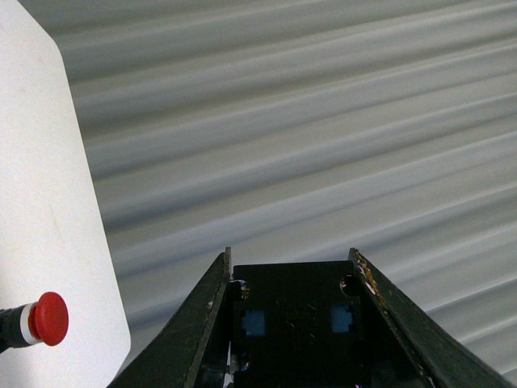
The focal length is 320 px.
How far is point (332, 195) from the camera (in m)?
0.94
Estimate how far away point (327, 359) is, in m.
0.07
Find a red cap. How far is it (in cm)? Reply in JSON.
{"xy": [49, 314], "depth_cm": 21.9}
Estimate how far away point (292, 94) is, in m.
0.94
